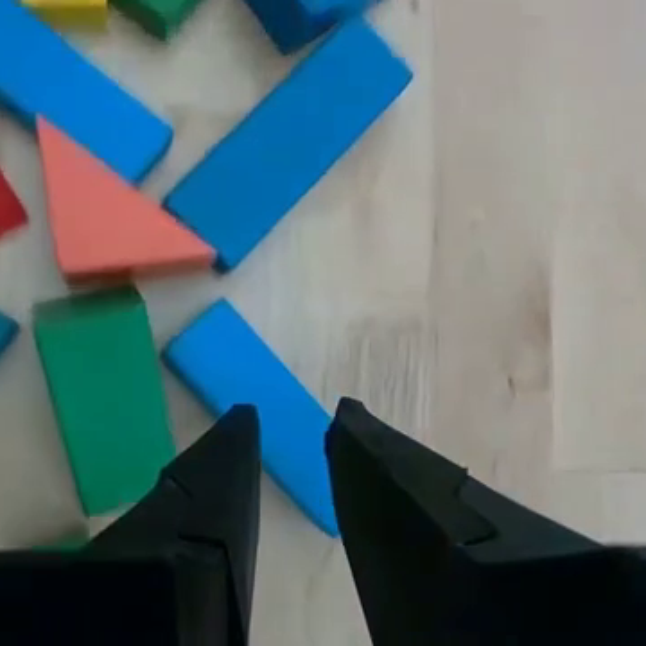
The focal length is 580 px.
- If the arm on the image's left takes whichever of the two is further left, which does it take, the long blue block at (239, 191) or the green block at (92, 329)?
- the green block
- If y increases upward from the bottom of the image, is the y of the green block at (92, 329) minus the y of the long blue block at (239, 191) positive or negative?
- negative
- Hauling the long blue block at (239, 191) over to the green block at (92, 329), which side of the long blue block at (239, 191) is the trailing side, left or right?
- right
